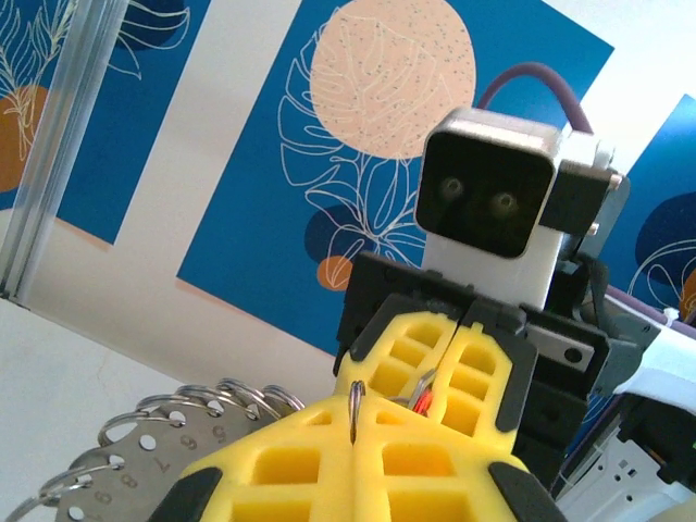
**Question:** Camera-to-surface at x=307, y=476 range?
**Answer:** Around 7.3 centimetres.

**Question:** The surface at x=676, y=136: more than 27 centimetres from the lens or not?
**Answer:** Yes.

**Question:** What's the camera's distance to the surface at x=676, y=22?
**Answer:** Around 58.9 centimetres.

**Question:** If I'm looking through this camera, how far away is the surface at x=649, y=330?
**Answer:** Around 27.4 centimetres.

**Question:** what depth is the surface at x=434, y=458 at
**Answer:** Around 7.1 centimetres.

**Question:** Distance from the surface at x=89, y=52 to the surface at x=434, y=458?
**Answer:** Around 71.8 centimetres.

